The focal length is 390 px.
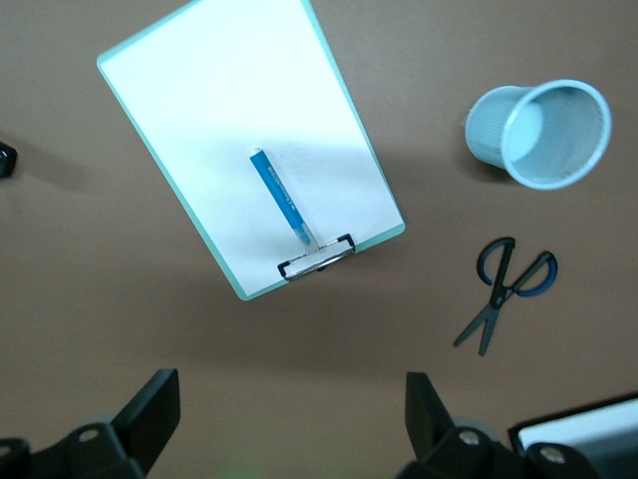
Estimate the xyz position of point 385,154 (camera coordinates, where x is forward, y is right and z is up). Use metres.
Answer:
(0.423, 0.070, 0.096)

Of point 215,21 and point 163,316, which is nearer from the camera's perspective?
point 215,21

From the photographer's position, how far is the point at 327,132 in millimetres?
414

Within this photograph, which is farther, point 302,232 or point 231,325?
point 231,325

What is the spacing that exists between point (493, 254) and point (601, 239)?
12.7 centimetres

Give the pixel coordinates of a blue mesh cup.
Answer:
(543, 135)

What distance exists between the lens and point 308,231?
0.449 meters

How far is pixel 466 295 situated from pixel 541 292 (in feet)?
0.304

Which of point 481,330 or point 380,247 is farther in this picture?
point 481,330

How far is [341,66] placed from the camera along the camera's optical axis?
1.292 feet

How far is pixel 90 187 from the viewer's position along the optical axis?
0.439 m

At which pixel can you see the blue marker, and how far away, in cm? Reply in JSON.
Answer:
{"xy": [282, 200], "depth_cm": 42.7}

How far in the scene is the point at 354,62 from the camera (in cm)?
39.2

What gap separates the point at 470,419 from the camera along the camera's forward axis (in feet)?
1.779

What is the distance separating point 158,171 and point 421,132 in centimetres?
29.4

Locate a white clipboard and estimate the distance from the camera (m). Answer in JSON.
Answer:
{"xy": [199, 100], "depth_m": 0.405}

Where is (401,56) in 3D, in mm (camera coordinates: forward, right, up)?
(390, 81, 188)

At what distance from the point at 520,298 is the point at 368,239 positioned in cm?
20.9

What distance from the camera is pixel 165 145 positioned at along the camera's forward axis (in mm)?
421

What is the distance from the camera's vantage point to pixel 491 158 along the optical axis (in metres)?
0.371
